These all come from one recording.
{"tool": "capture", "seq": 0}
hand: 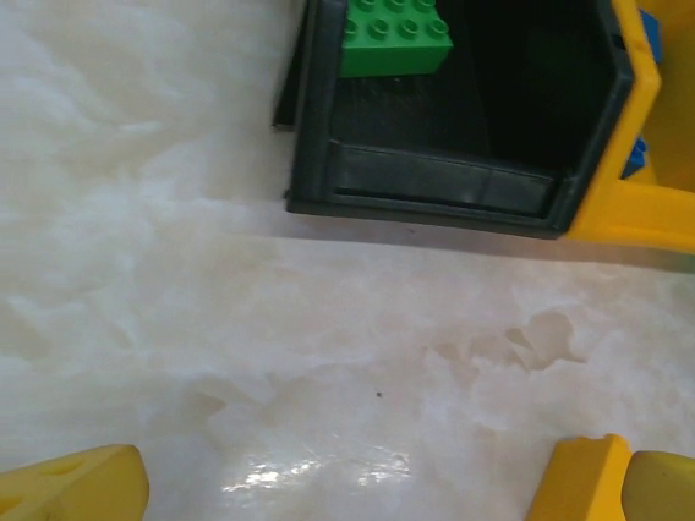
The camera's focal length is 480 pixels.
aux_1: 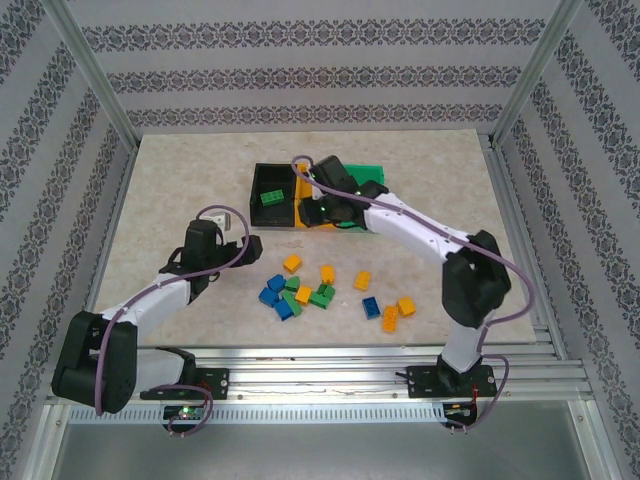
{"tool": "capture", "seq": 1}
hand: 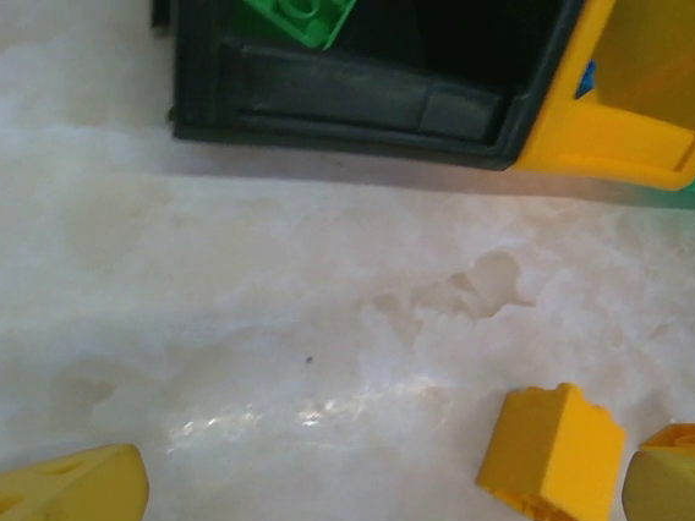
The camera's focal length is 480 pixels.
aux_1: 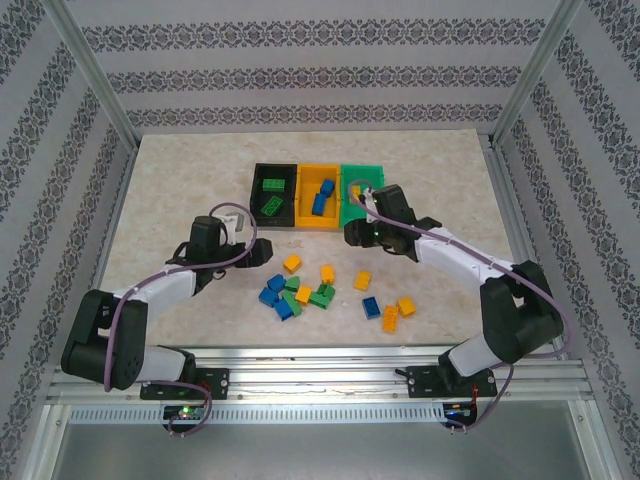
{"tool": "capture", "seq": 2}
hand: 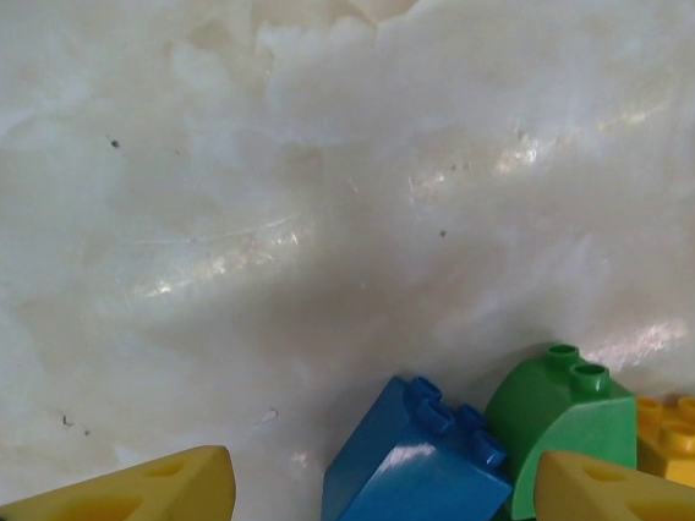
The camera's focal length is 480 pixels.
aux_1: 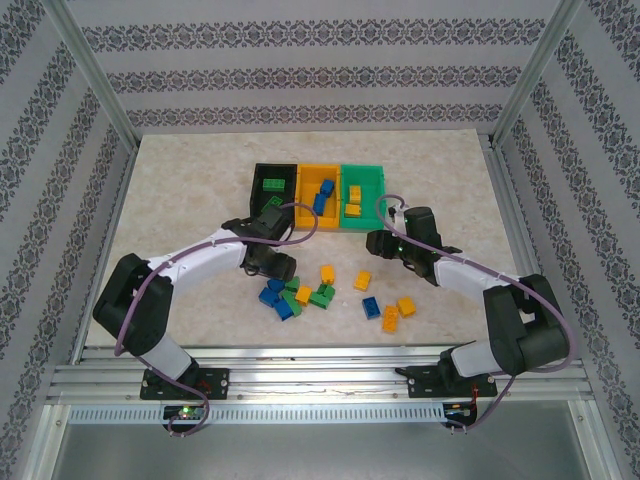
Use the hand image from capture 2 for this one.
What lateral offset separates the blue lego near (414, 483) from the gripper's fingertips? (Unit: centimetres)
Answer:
About 0.7 cm right.
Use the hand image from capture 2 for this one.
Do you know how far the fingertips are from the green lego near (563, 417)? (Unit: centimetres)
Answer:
I'd put it at 4.6 cm.
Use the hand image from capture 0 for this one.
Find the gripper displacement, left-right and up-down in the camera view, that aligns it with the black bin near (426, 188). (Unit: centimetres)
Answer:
1.5 cm right and 3.0 cm up, roughly.
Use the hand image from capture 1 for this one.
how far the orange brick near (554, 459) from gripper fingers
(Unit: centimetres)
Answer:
Roughly 8.5 cm.
